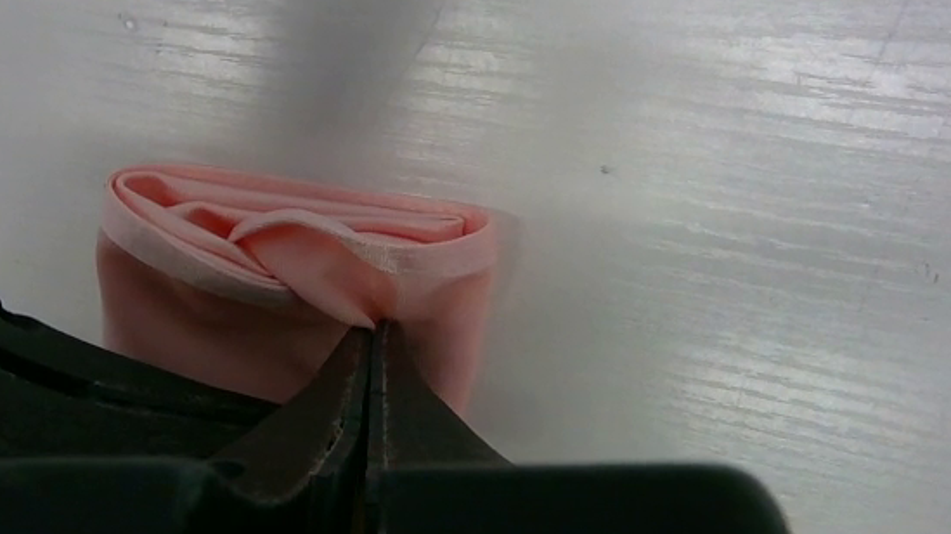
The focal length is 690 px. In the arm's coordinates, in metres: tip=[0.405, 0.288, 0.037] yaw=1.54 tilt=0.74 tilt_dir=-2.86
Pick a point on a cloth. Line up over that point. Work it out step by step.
Cloth: at (236, 274)
Where the gripper would land: (388, 329)
Error right in the image ≈ -0.029 m
Error up in the image ≈ 0.015 m
Image right, in the arm's axes = (cos(yaw), sin(yaw)) = (cos(1.54), sin(1.54)) = (0.031, 1.000)
Image up, in the arm's axes = (-sin(yaw), cos(yaw)) = (-1.000, 0.031)
Move = error right * image right + error up * image up = -0.029 * (0.031, 1.000) + 0.015 * (-1.000, 0.031) = (-0.016, -0.029) m
Target = tip + move = (0.405, 0.288) + (-0.016, -0.029) = (0.389, 0.259) m
Length of the move = sqrt((-0.016)^2 + (-0.029)^2) = 0.033 m
Lined up to begin with (within 0.02 m)? 0.033 >= 0.02, so no
